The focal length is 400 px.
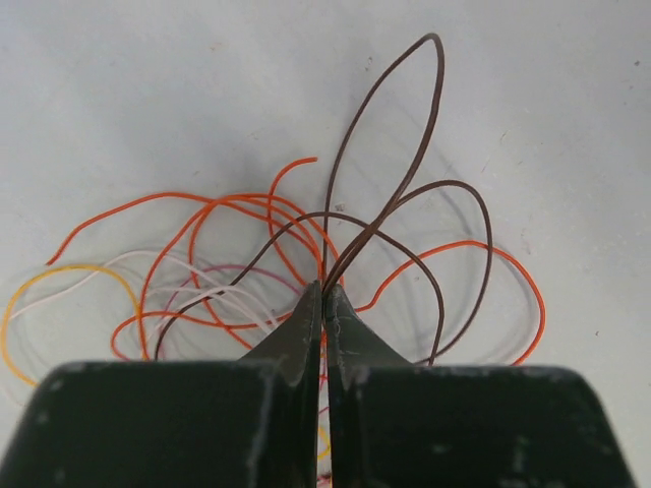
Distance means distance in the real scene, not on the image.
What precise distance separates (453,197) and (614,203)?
0.064 meters

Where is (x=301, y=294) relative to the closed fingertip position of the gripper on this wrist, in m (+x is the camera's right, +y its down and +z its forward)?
(-0.011, 0.004, 0.037)

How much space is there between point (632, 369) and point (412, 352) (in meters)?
0.096

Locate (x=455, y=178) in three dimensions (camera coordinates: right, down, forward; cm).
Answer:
(5.3, -2.9, 16.7)

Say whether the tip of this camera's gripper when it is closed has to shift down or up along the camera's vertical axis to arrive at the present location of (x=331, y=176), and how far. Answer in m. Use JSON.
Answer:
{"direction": "up", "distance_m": 0.048}

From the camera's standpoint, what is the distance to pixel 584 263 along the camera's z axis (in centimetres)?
16.7

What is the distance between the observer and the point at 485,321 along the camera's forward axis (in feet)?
0.584

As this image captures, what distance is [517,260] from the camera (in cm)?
17.0

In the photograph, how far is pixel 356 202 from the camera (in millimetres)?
175

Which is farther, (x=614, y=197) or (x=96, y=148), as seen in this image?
(x=96, y=148)

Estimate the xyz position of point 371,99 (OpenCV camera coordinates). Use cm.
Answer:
(1.8, -6.2, 16.5)

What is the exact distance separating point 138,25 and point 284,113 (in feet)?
0.246

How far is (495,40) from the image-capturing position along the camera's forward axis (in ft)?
0.505

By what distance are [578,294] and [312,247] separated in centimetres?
11.7

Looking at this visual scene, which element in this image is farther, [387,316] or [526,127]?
[387,316]

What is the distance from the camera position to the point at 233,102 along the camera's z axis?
173 millimetres

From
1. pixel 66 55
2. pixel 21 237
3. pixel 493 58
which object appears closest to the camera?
pixel 493 58

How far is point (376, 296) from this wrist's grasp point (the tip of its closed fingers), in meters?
0.039

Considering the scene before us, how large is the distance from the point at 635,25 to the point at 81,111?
0.764 feet

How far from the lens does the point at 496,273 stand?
0.567 feet

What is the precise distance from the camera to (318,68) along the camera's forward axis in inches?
6.51

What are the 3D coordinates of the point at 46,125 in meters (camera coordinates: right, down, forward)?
(-0.135, -0.058, 0.188)

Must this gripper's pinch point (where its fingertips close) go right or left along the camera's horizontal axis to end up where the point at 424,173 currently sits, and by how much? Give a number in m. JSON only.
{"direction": "right", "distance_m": 0.042}

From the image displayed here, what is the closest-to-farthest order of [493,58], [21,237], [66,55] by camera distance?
1. [493,58]
2. [66,55]
3. [21,237]

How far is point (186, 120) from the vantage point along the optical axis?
178 mm

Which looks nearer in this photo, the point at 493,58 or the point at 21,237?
the point at 493,58

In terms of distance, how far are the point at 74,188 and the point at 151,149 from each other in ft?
0.151
